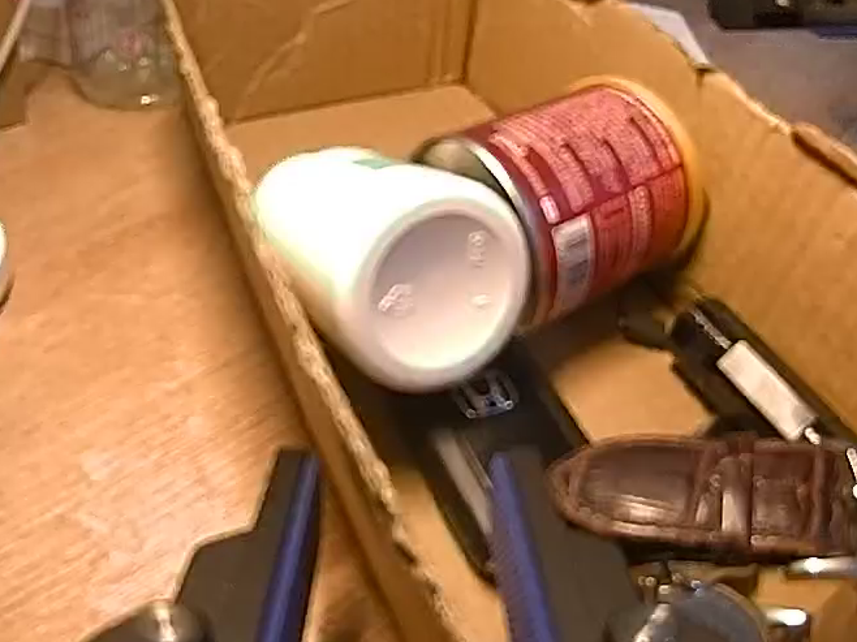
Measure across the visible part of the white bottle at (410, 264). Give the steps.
Real span ≈ 6.0 cm
Endpoints: (301, 155), (498, 352)
Apparent span = sqrt((498 - 301)^2 + (352 - 155)^2) = 279 px
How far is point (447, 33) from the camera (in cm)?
29.3
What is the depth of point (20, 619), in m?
0.138
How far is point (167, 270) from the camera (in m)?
0.222
